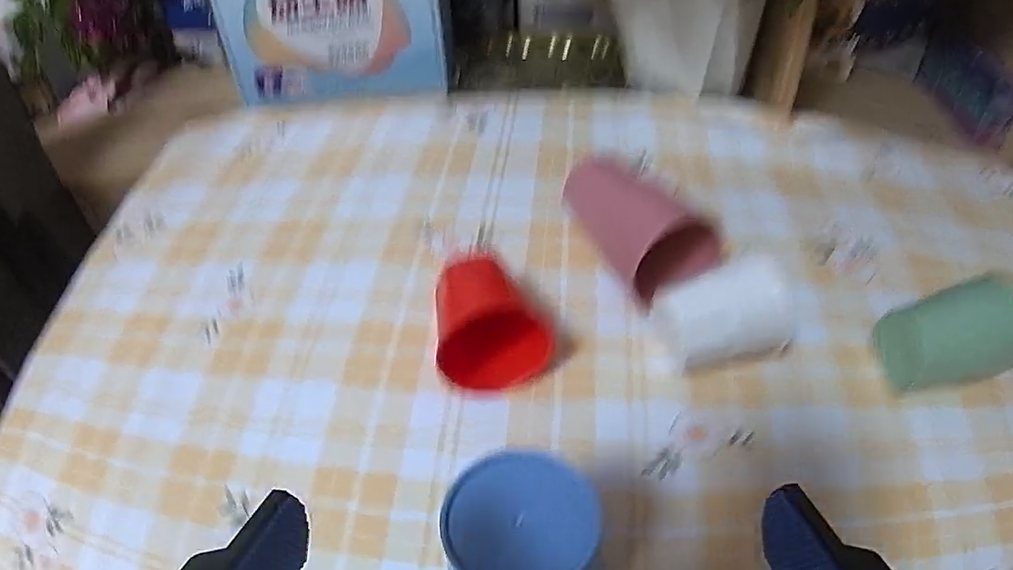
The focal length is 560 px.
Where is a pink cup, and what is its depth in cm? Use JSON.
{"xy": [644, 231], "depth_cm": 32.0}
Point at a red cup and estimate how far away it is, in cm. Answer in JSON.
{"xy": [496, 343], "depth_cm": 34.2}
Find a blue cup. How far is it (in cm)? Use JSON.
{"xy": [517, 521], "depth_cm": 17.9}
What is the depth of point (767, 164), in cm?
47.0
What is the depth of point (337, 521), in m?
0.278
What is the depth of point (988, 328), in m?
0.278
